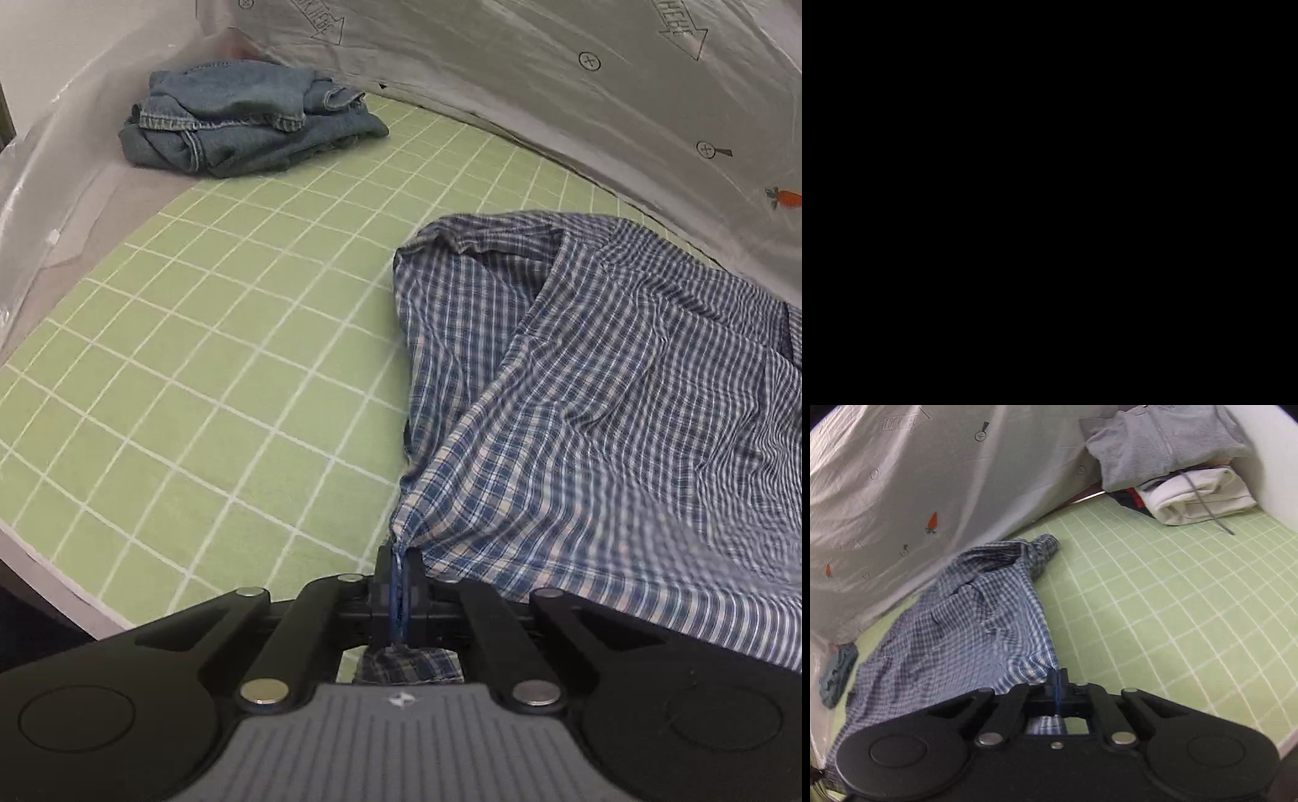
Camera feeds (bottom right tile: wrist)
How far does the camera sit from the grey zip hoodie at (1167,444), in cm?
28.6cm
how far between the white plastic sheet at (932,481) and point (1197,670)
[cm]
63.7cm
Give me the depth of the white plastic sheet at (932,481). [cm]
41.9cm
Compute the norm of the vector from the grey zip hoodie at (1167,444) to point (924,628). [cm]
55.8cm
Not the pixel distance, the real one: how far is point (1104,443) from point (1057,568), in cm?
29.9cm
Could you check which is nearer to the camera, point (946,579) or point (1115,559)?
Point (1115,559)
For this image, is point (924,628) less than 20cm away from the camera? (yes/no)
No
